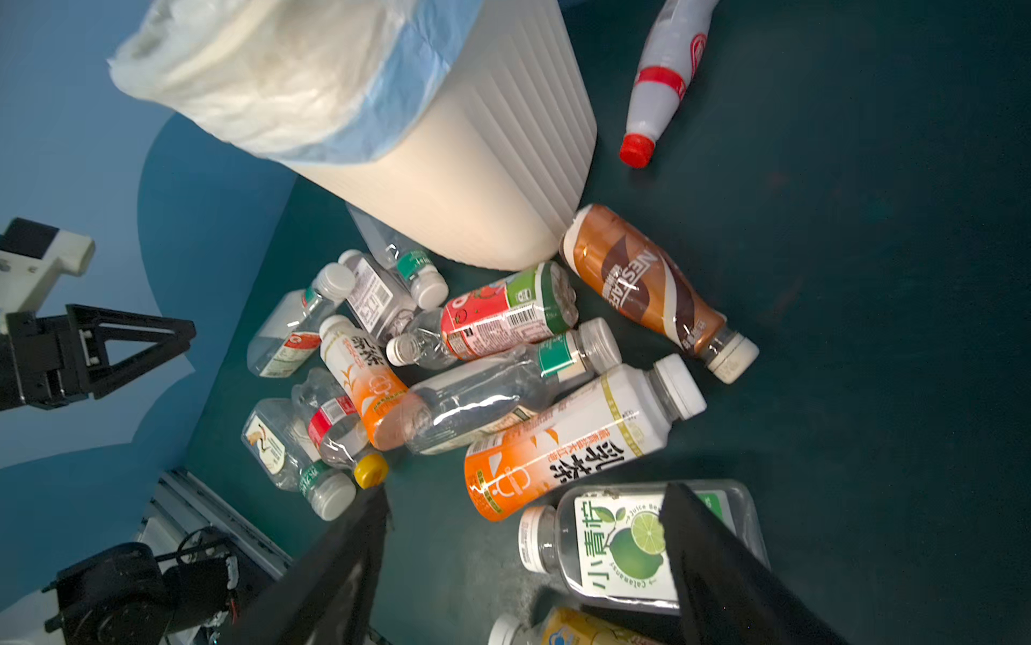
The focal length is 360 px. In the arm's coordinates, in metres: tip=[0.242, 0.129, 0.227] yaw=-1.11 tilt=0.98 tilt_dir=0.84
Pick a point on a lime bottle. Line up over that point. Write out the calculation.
Lime bottle: at (596, 540)
Going straight down, the gripper lands at: (657, 479)
Gap right in the image ≈ -0.038 m
Gap up in the image ≈ -0.034 m
Image right, in the arm's axes = (cos(yaw), sin(yaw)) = (cos(-1.11), sin(-1.11)) = (0.445, -0.896)
Image up, in the arm's axes = (-sin(yaw), cos(yaw)) = (0.896, 0.445)
Move = gap right × image right + gap up × image up = -0.038 × (0.445, -0.896) + (-0.034) × (0.896, 0.445) = (-0.047, 0.019) m
Goal = tip + move = (0.242, 0.129) + (-0.047, 0.019) = (0.195, 0.148) m
Length of the move = √((-0.047)² + 0.019²) = 0.051 m
Lined up before moving (within 0.02 m)? 0.051 ≥ 0.02, so no
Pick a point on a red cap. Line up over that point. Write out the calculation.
Red cap: at (639, 146)
Going straight down, the gripper lands at: (657, 479)
Gap right in the image ≈ 0.031 m, ignoring height (the point only appears left of the landing spot because of the viewpoint)
Gap up in the image ≈ 0.268 m
Image right, in the arm's axes = (cos(yaw), sin(yaw)) = (cos(-1.11), sin(-1.11)) = (0.445, -0.896)
Image up, in the arm's axes = (-sin(yaw), cos(yaw)) = (0.896, 0.445)
Move = gap right × image right + gap up × image up = 0.031 × (0.445, -0.896) + 0.268 × (0.896, 0.445) = (0.254, 0.091) m
Goal = tip + move = (0.242, 0.129) + (0.254, 0.091) = (0.496, 0.220) m
Length of the move = √(0.254² + 0.091²) = 0.270 m
Lined up before moving (within 0.02 m)? 0.270 ≥ 0.02, so no
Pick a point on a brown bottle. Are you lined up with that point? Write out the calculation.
Brown bottle: at (628, 270)
Going straight down, the gripper lands at: (657, 479)
Gap right in the image ≈ 0.010 m, ignoring height (the point only appears left of the landing spot because of the viewpoint)
Gap up in the image ≈ 0.138 m
Image right, in the arm's axes = (cos(yaw), sin(yaw)) = (cos(-1.11), sin(-1.11)) = (0.445, -0.896)
Image up, in the arm's axes = (-sin(yaw), cos(yaw)) = (0.896, 0.445)
Move = gap right × image right + gap up × image up = 0.010 × (0.445, -0.896) + 0.138 × (0.896, 0.445) = (0.128, 0.052) m
Goal = tip + move = (0.242, 0.129) + (0.128, 0.052) = (0.370, 0.181) m
Length of the move = √(0.128² + 0.052²) = 0.138 m
Lined up (within 0.02 m)? 0.138 ≥ 0.02, so no
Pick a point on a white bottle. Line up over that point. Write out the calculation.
White bottle: at (674, 45)
Going straight down, the gripper lands at: (657, 479)
Gap right in the image ≈ 0.078 m
Gap up in the image ≈ 0.341 m
Image right, in the arm's axes = (cos(yaw), sin(yaw)) = (cos(-1.11), sin(-1.11)) = (0.445, -0.896)
Image up, in the arm's axes = (-sin(yaw), cos(yaw)) = (0.896, 0.445)
Move = gap right × image right + gap up × image up = 0.078 × (0.445, -0.896) + 0.341 × (0.896, 0.445) = (0.340, 0.082) m
Goal = tip + move = (0.242, 0.129) + (0.340, 0.082) = (0.582, 0.211) m
Length of the move = √(0.340² + 0.082²) = 0.350 m
Lined up before moving (within 0.02 m)? 0.350 ≥ 0.02, so no
